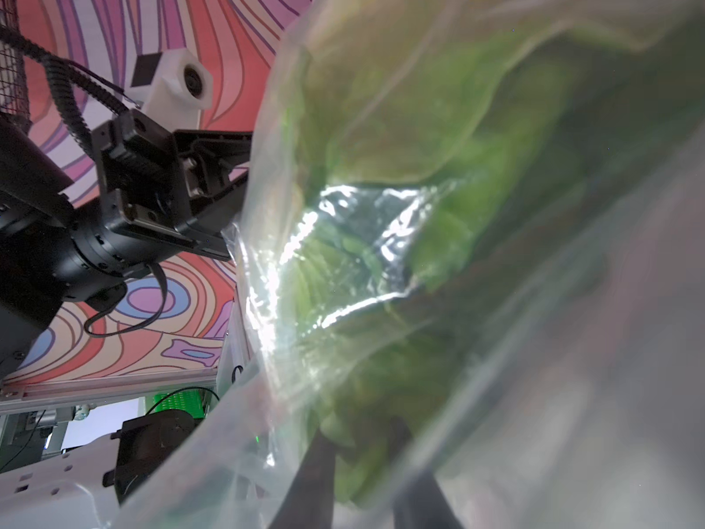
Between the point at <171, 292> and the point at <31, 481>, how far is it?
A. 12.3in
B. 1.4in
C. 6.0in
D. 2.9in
A. 12.3in
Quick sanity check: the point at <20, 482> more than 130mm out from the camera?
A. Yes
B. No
A. Yes
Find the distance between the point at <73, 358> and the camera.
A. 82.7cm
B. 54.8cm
B. 54.8cm
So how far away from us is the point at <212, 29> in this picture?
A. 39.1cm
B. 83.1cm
A. 39.1cm
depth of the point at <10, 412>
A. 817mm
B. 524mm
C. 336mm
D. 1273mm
B. 524mm
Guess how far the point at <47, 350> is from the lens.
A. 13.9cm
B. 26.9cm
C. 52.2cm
C. 52.2cm
